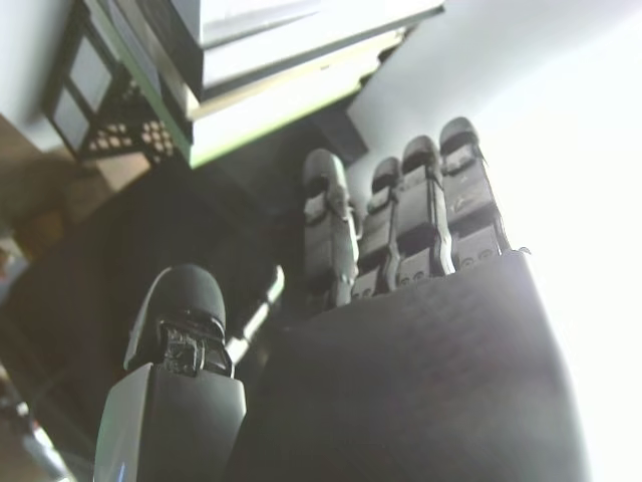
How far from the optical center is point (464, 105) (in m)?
0.405

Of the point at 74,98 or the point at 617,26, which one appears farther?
the point at 74,98

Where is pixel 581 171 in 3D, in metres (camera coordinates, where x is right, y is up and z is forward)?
(0.259, 0.093, 0.357)

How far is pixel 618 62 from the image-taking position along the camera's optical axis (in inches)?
11.29

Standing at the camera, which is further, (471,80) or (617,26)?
(471,80)

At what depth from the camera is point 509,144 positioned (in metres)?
0.394

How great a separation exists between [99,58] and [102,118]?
67 mm

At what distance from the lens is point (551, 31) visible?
0.307 m

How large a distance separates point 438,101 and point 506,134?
0.095m

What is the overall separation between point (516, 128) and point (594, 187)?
106mm

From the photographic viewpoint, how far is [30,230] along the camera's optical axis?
7.405 feet

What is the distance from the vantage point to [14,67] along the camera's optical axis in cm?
35.2

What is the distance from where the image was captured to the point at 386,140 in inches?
20.44

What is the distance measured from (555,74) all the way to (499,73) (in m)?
0.056

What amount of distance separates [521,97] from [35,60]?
0.542m

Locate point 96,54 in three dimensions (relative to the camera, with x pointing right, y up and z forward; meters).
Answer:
(-0.262, 0.214, 0.343)

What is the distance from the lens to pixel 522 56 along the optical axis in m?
0.335

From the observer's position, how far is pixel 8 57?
0.336 m

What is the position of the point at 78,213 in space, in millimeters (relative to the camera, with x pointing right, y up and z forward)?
(-1784, 290, 2206)

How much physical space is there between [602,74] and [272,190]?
1.558ft
